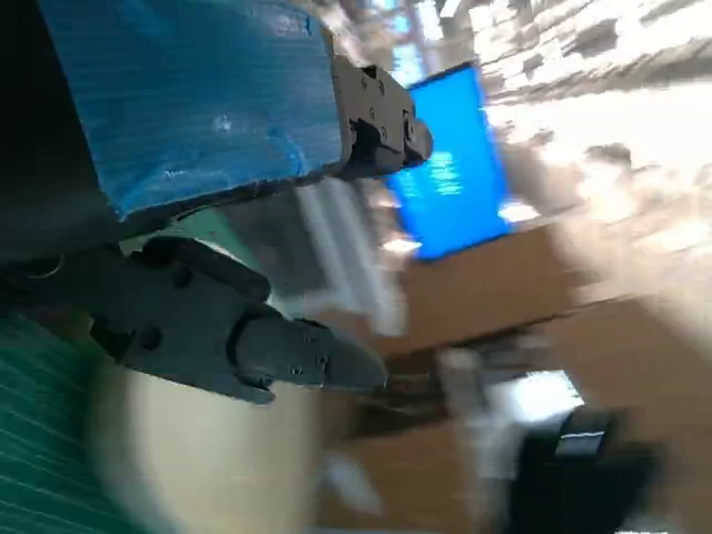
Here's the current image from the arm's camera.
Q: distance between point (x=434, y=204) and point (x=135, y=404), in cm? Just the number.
132.3
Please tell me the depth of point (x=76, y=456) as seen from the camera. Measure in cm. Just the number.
25.0
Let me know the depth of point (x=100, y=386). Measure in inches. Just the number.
10.6
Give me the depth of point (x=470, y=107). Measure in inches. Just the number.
53.1
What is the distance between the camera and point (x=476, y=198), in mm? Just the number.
1454
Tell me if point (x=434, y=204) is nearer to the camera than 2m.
yes
